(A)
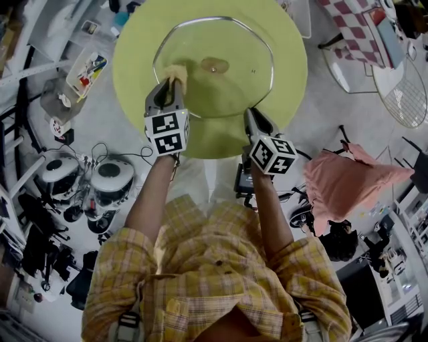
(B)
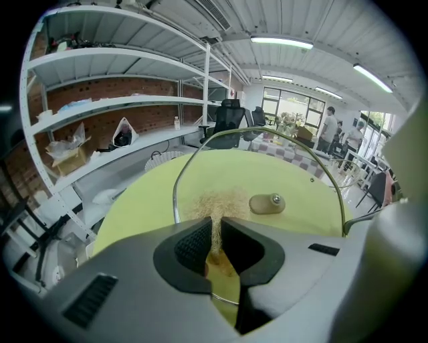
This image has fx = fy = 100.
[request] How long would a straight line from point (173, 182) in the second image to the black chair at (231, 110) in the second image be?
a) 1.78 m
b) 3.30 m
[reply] a) 1.78 m
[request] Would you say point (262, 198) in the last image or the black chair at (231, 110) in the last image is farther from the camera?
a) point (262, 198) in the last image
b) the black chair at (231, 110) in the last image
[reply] b) the black chair at (231, 110) in the last image
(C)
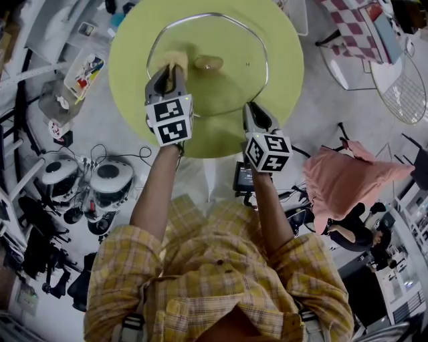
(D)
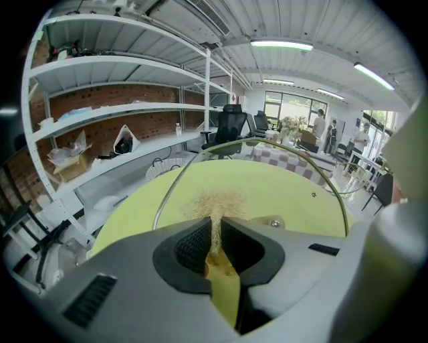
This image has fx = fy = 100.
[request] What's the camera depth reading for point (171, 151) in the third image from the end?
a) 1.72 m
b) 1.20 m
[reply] a) 1.72 m
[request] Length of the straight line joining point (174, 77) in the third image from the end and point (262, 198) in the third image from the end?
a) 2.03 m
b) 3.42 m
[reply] a) 2.03 m
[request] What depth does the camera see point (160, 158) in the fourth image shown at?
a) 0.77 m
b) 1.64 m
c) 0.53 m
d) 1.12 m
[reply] b) 1.64 m
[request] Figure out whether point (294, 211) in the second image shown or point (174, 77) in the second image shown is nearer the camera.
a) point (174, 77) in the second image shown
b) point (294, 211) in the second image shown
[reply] b) point (294, 211) in the second image shown
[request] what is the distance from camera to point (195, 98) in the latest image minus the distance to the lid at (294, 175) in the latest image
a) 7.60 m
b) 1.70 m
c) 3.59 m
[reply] b) 1.70 m
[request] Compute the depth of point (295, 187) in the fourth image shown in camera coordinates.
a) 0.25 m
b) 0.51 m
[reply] a) 0.25 m
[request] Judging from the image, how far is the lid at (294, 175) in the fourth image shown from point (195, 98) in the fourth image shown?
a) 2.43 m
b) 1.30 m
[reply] a) 2.43 m
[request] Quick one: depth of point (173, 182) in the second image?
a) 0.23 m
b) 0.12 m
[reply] a) 0.23 m
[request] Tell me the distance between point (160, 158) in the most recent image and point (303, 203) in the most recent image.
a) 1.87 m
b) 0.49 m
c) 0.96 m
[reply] a) 1.87 m
